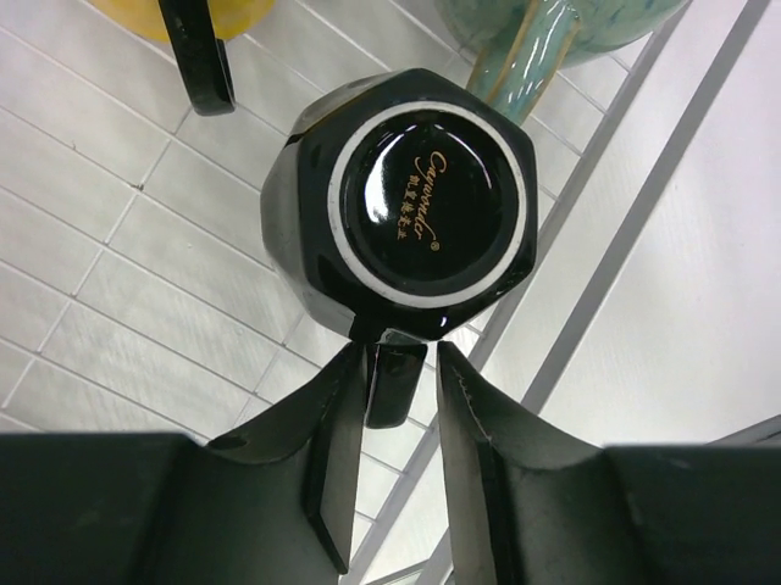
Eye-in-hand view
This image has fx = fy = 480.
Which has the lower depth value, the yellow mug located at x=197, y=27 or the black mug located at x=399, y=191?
the black mug

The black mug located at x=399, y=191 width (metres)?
roughly 0.060 metres

